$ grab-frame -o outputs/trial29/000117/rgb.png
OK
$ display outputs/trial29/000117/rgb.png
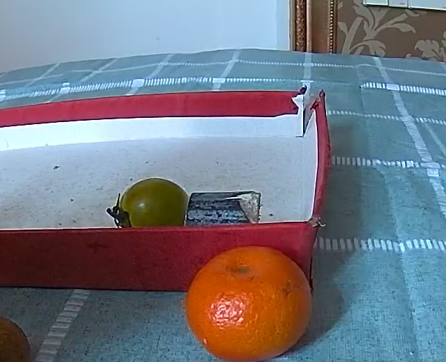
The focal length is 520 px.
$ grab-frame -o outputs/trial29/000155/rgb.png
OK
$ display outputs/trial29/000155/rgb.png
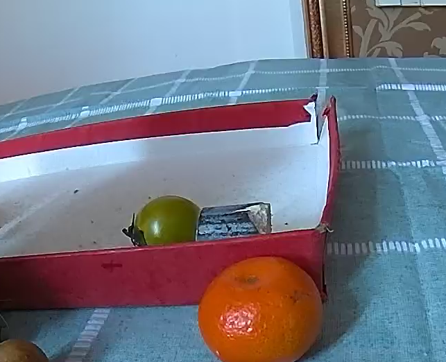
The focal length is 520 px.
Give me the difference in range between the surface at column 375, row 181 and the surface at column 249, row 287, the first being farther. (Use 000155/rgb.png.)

5.5 in

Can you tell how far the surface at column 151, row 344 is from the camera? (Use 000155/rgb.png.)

8.1 in

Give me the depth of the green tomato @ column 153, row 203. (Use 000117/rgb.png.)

9.5 in

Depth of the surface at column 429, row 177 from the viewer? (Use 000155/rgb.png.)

12.2 in

